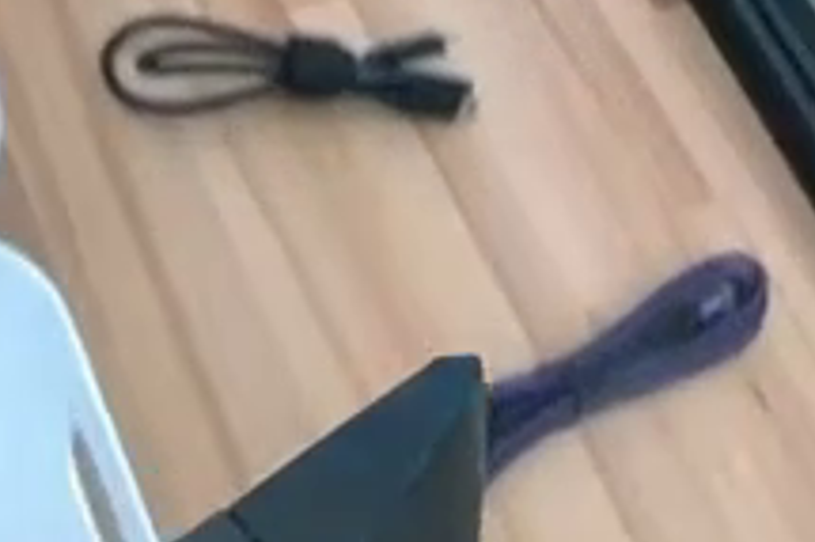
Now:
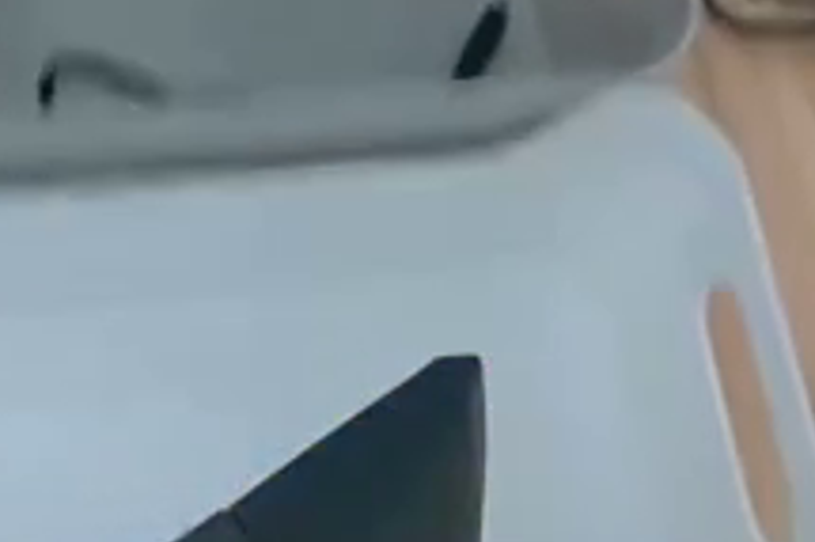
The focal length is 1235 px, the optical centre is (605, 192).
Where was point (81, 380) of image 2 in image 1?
out of view
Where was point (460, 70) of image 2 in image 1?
out of view
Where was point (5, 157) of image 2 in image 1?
out of view
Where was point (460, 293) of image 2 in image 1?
out of view
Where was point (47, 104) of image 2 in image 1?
out of view
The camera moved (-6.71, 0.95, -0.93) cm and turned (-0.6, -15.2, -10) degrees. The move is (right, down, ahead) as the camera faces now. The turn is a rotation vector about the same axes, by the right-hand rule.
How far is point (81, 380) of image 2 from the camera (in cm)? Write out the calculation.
In image 1: out of view, so can't triangulate
Depth by eye ≈ 27.2 cm
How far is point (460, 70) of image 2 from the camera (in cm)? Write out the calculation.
In image 1: out of view, so can't triangulate
Depth by eye ≈ 33.4 cm
